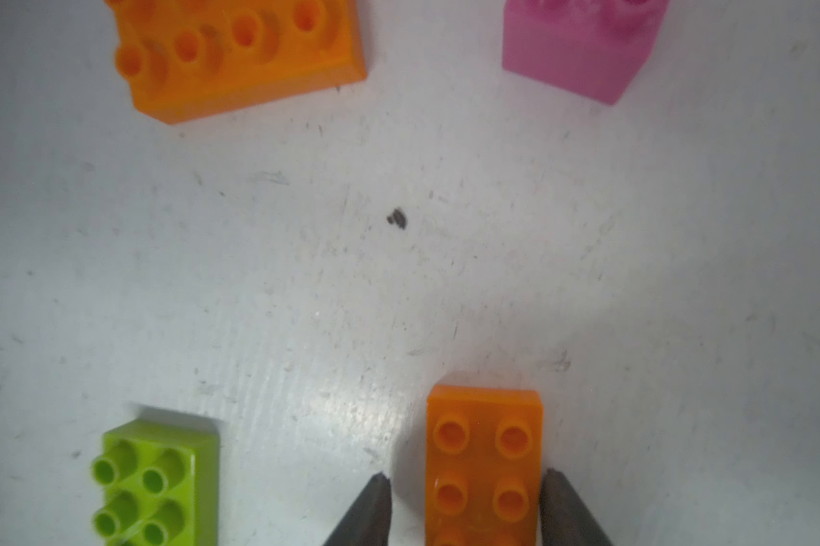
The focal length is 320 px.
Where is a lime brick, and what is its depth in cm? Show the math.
Position in the image: (157, 495)
Edge pixels: (102, 498), (216, 498)
Size in the image = 216 − 102 = 114 px
Physical size ≈ 3.5 cm
Distance from the camera = focal length × physical size / size in the image = 320 × 3.5 / 114 = 9.8 cm
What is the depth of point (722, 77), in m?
0.079
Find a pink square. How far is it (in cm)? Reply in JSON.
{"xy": [582, 45], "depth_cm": 6.7}
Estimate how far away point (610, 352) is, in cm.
8.9
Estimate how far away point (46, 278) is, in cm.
10.7
